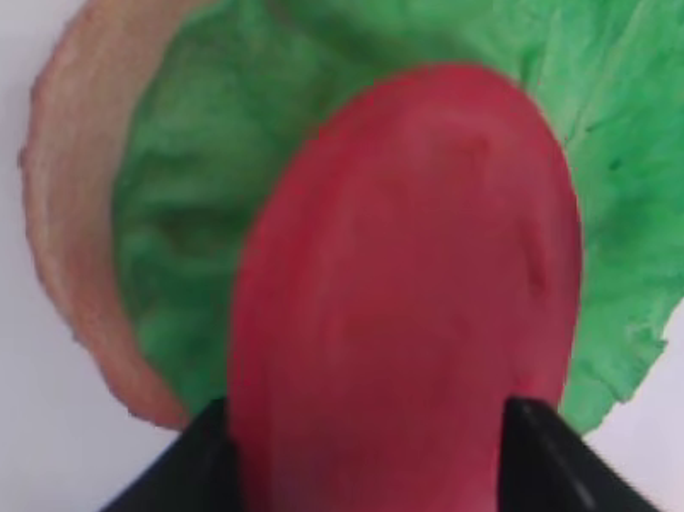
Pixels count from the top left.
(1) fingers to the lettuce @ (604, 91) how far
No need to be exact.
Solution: about 0.07 metres
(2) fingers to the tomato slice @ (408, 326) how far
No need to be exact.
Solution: about 0.02 metres
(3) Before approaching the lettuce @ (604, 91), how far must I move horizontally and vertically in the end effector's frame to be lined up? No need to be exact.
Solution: right 0.04 metres / up 0.04 metres
